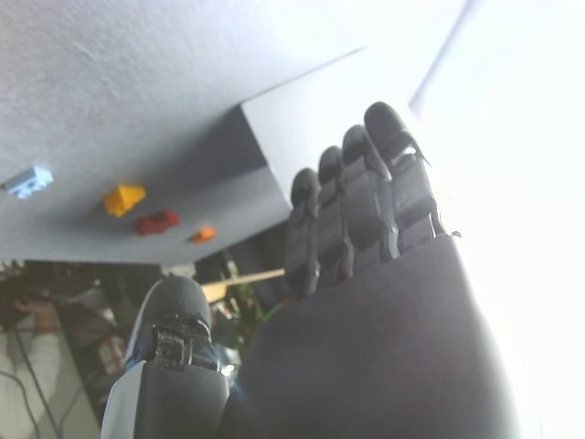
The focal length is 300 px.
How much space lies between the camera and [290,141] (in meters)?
0.282

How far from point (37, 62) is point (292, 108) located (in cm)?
18.5

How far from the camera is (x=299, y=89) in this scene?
290 mm

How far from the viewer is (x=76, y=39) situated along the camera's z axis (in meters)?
0.168

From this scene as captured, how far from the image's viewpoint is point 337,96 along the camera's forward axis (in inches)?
11.38

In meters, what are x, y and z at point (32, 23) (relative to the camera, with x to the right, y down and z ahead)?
(-0.145, -0.109, 0.150)

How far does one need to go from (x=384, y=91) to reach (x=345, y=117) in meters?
0.046

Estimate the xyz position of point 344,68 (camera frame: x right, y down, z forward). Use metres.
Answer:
(0.030, -0.160, 0.292)

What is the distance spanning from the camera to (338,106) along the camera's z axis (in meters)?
0.288

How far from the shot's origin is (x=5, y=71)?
0.166m

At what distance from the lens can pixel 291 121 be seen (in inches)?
11.23

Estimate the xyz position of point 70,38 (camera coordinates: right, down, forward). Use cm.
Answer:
(-13.8, -11.1, 16.6)

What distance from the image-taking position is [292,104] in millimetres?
288

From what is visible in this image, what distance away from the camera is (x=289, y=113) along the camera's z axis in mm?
287
